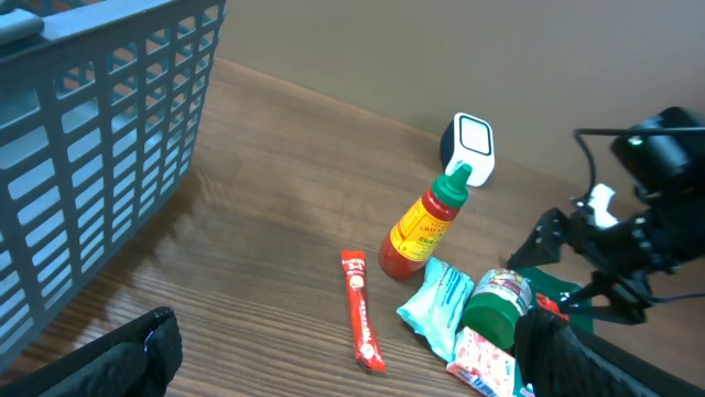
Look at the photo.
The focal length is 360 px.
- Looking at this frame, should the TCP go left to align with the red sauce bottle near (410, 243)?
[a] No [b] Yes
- [a]
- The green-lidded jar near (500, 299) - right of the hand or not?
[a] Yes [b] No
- [a]
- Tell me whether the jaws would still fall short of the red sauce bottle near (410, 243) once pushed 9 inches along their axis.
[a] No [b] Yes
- [b]
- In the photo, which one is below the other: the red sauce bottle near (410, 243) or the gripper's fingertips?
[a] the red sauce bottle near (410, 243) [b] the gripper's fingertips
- [b]
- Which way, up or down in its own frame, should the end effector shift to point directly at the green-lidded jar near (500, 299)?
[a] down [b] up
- [a]
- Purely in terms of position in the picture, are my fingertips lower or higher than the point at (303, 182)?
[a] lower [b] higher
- [a]
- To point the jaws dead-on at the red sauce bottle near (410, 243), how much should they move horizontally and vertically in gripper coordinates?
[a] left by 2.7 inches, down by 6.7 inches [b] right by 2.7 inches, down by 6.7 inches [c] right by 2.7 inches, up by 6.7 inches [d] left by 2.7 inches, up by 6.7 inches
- [b]
